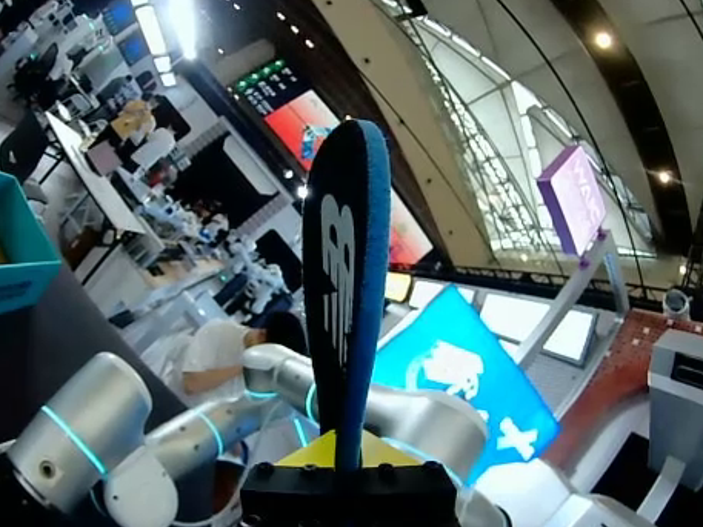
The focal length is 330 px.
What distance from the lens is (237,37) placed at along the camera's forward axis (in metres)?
5.974

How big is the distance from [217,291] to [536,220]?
17.208ft

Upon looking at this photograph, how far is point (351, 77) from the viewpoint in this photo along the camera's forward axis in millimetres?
6296

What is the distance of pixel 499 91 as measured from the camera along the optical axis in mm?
4784

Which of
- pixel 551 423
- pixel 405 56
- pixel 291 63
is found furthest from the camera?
pixel 291 63

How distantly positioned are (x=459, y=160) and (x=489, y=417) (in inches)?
226.81

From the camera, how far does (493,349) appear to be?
1.344m

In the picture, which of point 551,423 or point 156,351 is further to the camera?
point 156,351

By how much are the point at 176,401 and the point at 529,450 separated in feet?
5.222

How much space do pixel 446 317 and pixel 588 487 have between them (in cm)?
151.6

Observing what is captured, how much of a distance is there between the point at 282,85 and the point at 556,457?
26.113 ft

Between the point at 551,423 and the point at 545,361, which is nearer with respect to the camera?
the point at 551,423

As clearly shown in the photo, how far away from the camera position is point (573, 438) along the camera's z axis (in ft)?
5.272

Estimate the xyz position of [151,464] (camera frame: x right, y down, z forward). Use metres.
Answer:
(-0.235, 0.223, 0.270)

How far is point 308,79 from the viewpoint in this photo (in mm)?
6694

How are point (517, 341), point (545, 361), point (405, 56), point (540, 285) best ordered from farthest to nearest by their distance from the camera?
point (405, 56), point (540, 285), point (517, 341), point (545, 361)

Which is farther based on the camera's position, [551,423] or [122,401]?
[551,423]

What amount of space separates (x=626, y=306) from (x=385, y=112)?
228.13 inches

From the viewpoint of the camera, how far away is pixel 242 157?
21.608 ft

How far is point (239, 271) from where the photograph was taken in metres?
3.770

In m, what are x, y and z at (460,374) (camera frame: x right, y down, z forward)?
(0.486, 0.479, 1.320)

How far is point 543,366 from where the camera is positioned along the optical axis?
2.476 meters

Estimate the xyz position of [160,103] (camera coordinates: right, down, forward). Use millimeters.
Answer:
(-4075, -3643, 5597)
